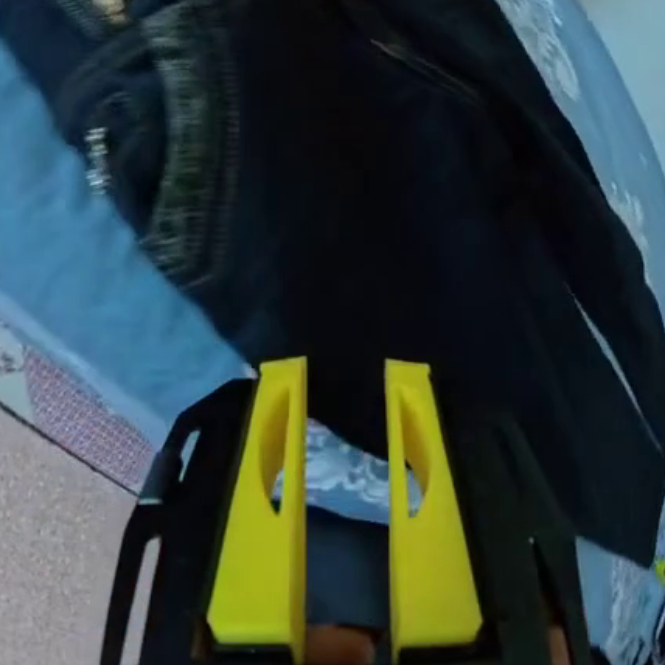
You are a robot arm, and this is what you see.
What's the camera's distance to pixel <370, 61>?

27.3 cm

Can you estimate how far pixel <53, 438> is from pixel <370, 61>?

66.6 cm

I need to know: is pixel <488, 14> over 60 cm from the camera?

No

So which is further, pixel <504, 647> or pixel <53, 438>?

Pixel <53, 438>

